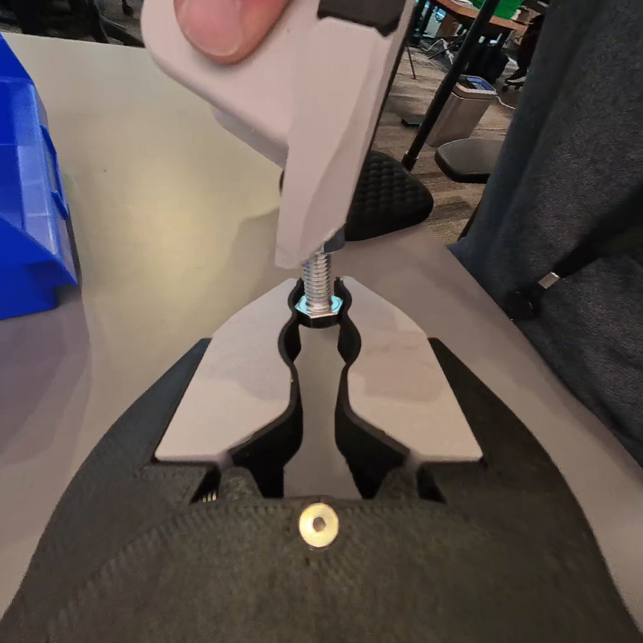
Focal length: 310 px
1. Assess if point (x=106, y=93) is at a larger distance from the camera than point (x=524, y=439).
Yes
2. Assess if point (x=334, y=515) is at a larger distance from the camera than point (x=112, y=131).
No
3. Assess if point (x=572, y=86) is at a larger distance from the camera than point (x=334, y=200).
Yes
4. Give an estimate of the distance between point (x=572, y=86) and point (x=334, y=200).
281 mm
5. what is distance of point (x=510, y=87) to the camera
3638 mm
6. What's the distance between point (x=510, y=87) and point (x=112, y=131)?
4922 mm
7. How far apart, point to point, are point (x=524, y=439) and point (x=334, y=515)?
44 mm
